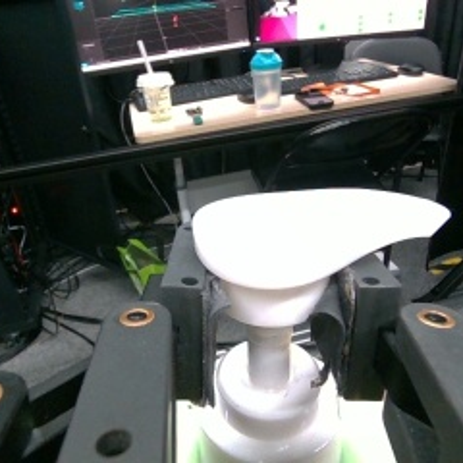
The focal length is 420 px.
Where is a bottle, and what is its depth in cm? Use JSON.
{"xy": [267, 62], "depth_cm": 112.9}
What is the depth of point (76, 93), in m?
1.345
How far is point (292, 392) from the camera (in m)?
0.107
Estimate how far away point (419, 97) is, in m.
1.198
